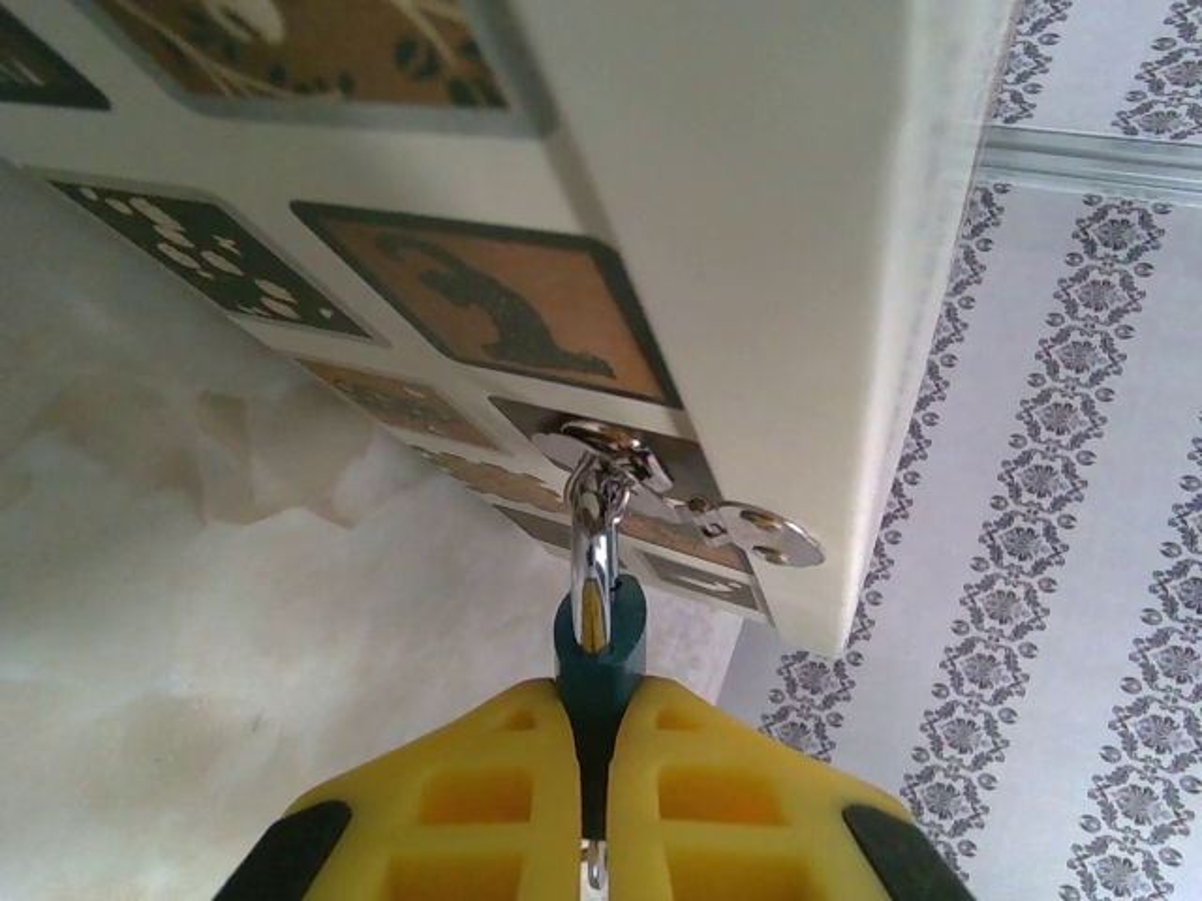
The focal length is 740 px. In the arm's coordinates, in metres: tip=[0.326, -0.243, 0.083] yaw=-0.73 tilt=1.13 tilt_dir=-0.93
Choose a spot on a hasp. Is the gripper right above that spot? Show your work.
Hasp: at (755, 535)
Where the gripper would land: (213, 560)
Offset right in the image: about 0.030 m
Offset up in the image: about 0.012 m
Image right, in the arm's axes = (cos(yaw), sin(yaw)) = (cos(-0.73), sin(-0.73)) = (0.745, -0.667)
Image up, in the arm's axes = (-sin(yaw), cos(yaw)) = (0.667, 0.745)
Move = offset right * image right + offset up * image up = 0.030 * (0.745, -0.667) + 0.012 * (0.667, 0.745) = (0.030, -0.011) m
New position = tip + move = (0.326, -0.243) + (0.030, -0.011) = (0.356, -0.254) m
Distance to move = sqrt(0.030^2 + (-0.011)^2) = 0.032 m
Lined up (within 0.02 m)? 0.032 >= 0.02, so no
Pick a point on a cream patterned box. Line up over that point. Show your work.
Cream patterned box: at (789, 226)
Where the gripper would land: (213, 560)
Offset right in the image: about -0.005 m (measured parallel to the ground, though from here the point appears right of the landing spot)
Offset up in the image: about 0.068 m
Image right, in the arm's axes = (cos(yaw), sin(yaw)) = (cos(-0.73), sin(-0.73)) = (0.745, -0.667)
Image up, in the arm's axes = (-sin(yaw), cos(yaw)) = (0.667, 0.745)
Move = offset right * image right + offset up * image up = -0.005 * (0.745, -0.667) + 0.068 * (0.667, 0.745) = (0.042, 0.054) m
New position = tip + move = (0.326, -0.243) + (0.042, 0.054) = (0.368, -0.189) m
Distance to move = sqrt(0.042^2 + 0.054^2) = 0.068 m
Lined up to begin with (within 0.02 m)? 0.068 >= 0.02, so no
